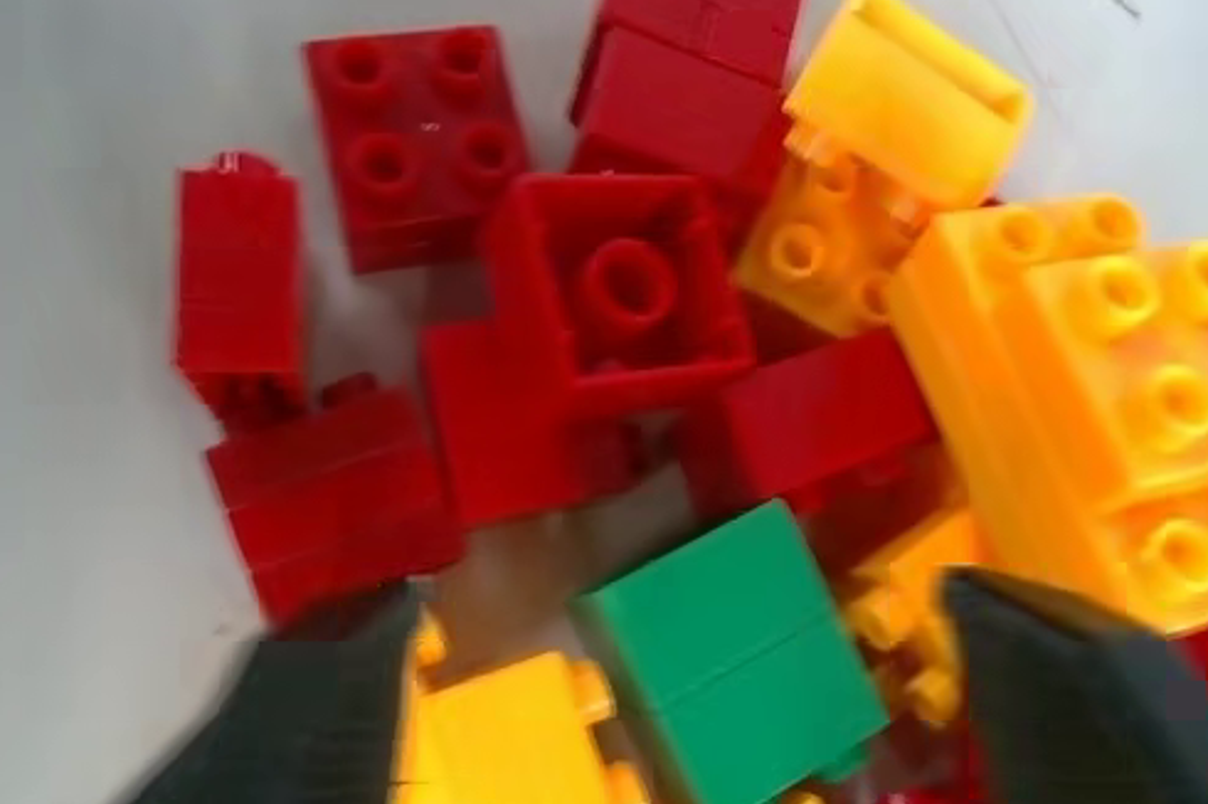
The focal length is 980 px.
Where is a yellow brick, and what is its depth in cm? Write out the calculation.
Pixel: (891, 92)
Edges: (811, 54), (1001, 168)
Span in pixels = √((1001 − 811)² + (168 − 54)²) = 222 px
Actual span ≈ 3.1 cm
Depth = focal length × actual span / span in pixels = 980 × 3.1 / 222 = 13.7 cm
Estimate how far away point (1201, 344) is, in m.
0.126
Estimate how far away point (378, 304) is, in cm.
15.3
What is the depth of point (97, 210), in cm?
14.7
